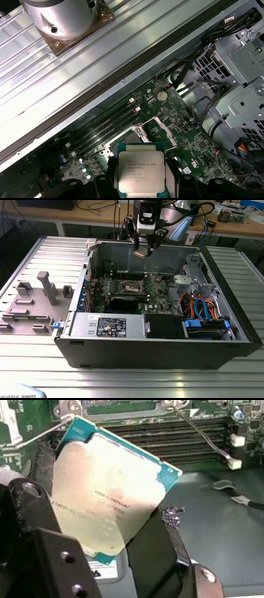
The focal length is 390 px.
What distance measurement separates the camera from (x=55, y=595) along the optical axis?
0.07 meters

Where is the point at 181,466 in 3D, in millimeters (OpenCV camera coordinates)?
(40, -26, 338)

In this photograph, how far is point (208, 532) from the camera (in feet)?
0.94

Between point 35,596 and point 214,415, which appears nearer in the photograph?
point 35,596

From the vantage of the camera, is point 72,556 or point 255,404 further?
point 255,404

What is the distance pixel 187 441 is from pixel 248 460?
0.06 meters

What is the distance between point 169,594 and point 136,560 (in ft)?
0.09

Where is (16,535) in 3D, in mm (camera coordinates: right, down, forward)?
(-29, 9, 95)

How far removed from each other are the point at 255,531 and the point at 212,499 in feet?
0.15

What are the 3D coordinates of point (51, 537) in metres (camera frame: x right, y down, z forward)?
(-0.019, 0.009, 0.089)

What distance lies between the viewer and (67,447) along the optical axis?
13.4 cm

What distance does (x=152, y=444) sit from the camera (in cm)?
32.4

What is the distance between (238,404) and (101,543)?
0.667 ft

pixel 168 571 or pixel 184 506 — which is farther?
pixel 184 506

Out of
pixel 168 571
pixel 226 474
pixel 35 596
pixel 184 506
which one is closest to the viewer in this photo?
pixel 35 596

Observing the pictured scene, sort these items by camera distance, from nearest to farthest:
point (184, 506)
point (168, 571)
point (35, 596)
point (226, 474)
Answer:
point (35, 596), point (168, 571), point (184, 506), point (226, 474)

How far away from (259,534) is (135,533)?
0.15 metres

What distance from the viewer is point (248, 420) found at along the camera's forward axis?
323 millimetres

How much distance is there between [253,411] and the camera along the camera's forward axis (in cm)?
32.0

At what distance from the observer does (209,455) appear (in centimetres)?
33.5

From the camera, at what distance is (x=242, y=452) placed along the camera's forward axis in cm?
32.3

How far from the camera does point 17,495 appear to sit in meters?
0.10

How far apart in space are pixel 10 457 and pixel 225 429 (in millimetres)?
173
